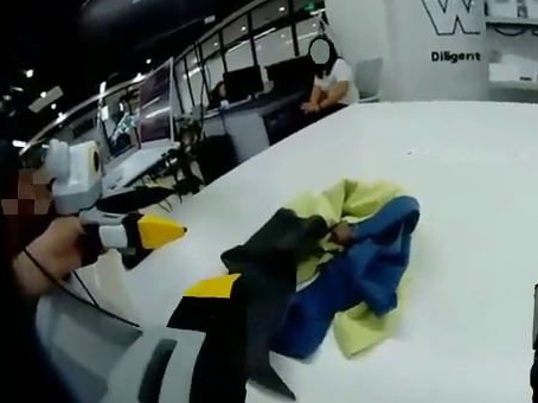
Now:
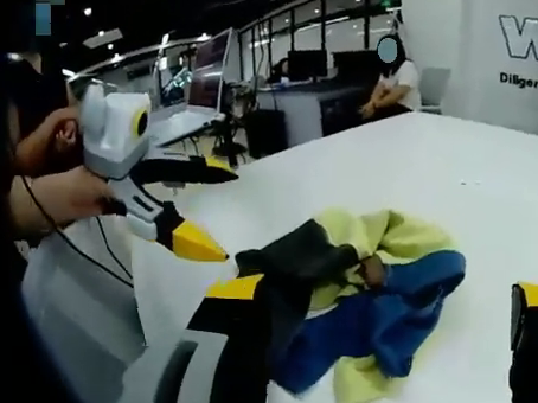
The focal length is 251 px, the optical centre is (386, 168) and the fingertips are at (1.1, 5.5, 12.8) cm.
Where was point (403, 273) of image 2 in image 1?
[367, 224]
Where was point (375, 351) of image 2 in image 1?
[363, 295]
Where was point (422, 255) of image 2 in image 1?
[380, 207]
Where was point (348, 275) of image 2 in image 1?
[323, 244]
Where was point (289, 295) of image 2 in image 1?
[277, 276]
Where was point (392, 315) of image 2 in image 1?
[367, 257]
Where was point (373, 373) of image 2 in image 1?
[369, 319]
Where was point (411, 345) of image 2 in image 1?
[392, 281]
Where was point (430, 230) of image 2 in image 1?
[383, 186]
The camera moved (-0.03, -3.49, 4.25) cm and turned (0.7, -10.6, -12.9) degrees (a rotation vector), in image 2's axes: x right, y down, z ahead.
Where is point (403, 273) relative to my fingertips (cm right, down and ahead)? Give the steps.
In image 1: (367, 224)
Lens distortion: too large to triangulate
Depth by eye: about 21.0 cm
Right of the camera: about 1.5 cm
Down from the camera: about 9.4 cm
From the fingertips = (right, down, depth) - fingertips = (1.5, 9.4, 21.0) - (1.1, 5.5, 12.8) = (0.4, 3.9, 8.2) cm
Between the fingers? no
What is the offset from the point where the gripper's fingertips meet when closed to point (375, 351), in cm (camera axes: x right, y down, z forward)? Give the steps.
In image 1: (363, 295)
Lens distortion: too large to triangulate
Depth by eye: about 15.1 cm
Right of the camera: about -0.8 cm
Down from the camera: about 13.8 cm
From the fingertips = (right, down, depth) - fingertips = (-0.8, 13.8, 15.1) - (1.1, 5.5, 12.8) = (-1.9, 8.3, 2.3) cm
Between the fingers? no
